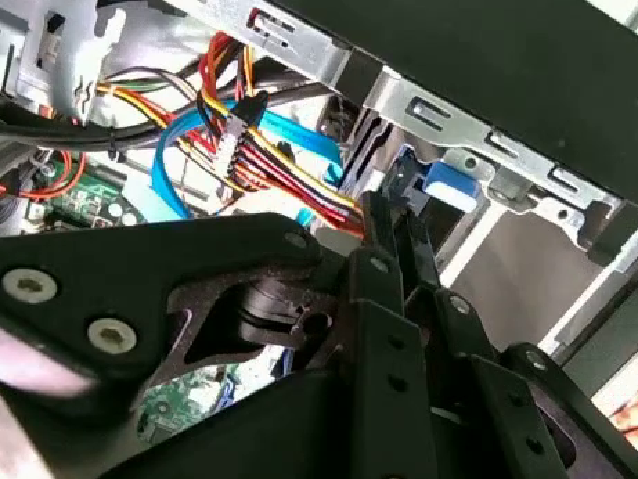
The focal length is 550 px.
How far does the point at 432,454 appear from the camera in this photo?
71mm

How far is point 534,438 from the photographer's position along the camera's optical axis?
0.08 meters

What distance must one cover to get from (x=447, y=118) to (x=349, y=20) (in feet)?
0.12

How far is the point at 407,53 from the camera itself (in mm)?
141

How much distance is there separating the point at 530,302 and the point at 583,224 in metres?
0.08

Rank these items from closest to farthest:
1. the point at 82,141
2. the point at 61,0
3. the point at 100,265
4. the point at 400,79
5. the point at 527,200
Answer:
the point at 100,265, the point at 400,79, the point at 527,200, the point at 61,0, the point at 82,141

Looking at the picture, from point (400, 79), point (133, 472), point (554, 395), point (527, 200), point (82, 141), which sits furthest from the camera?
point (82, 141)

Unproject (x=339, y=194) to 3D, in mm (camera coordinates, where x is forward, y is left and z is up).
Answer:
(163, -6, 13)

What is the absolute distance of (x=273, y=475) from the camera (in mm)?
68

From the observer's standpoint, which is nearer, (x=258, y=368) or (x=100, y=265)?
(x=100, y=265)

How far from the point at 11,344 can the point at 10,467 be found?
1.8 centimetres

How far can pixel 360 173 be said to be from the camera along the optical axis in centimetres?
22.2

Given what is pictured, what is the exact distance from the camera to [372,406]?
0.245 ft

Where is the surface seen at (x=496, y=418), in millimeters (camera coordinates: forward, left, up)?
(85, -29, -29)

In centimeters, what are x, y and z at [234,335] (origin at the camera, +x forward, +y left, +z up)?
(10.9, 1.7, -1.9)

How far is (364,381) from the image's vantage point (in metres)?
0.08

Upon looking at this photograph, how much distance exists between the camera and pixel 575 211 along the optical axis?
0.17 meters

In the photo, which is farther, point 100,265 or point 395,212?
point 395,212

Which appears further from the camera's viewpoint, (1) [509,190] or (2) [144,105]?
(2) [144,105]

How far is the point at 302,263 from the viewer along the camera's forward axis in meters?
0.11

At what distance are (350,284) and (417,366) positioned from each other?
2.6 cm
